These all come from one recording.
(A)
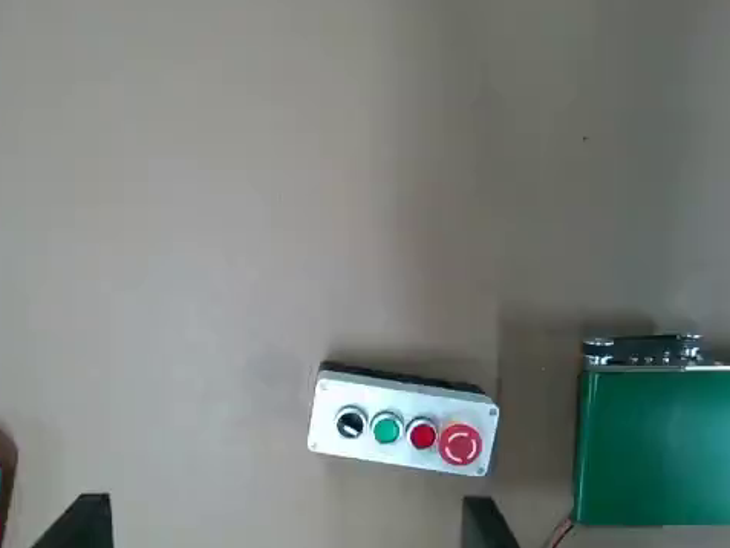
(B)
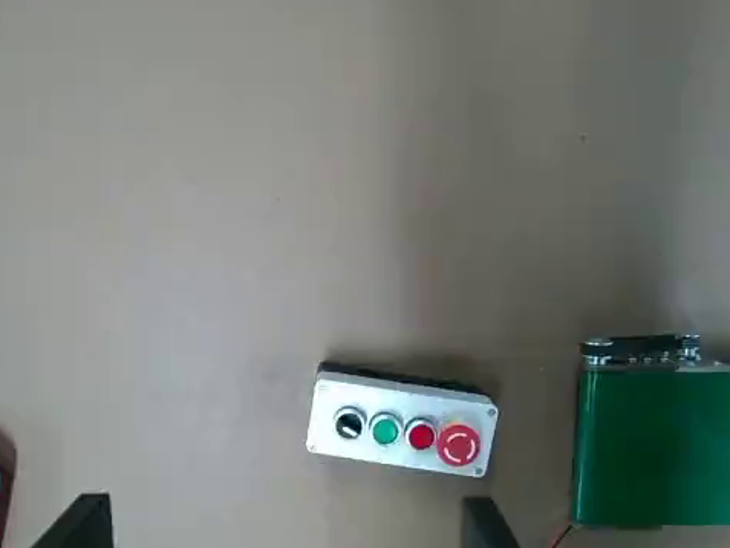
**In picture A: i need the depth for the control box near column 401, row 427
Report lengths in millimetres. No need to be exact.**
The depth is 536 mm.

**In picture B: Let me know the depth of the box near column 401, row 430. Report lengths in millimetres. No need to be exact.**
536 mm from the camera.

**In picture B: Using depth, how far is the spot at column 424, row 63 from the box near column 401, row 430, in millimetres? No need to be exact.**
Best guess: 345 mm.

